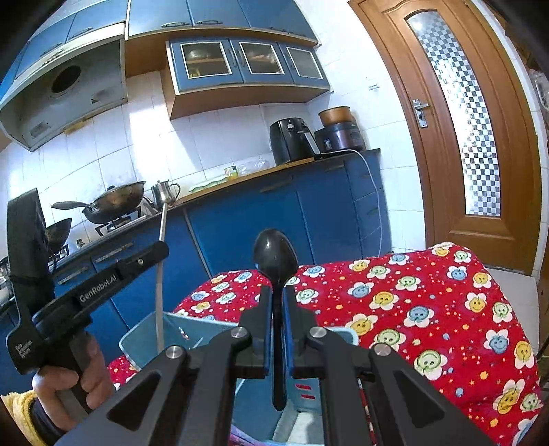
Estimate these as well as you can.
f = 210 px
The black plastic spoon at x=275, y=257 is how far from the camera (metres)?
0.129 meters
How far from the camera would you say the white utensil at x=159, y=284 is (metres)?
0.187 meters
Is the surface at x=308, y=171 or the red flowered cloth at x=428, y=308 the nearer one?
The red flowered cloth at x=428, y=308
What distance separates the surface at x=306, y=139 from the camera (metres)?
1.052 meters
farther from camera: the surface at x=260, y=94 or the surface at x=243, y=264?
The surface at x=260, y=94
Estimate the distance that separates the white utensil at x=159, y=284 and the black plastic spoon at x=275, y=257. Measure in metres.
0.136 meters
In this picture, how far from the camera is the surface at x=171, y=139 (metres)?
1.022 meters
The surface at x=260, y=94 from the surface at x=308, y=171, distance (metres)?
0.663 meters
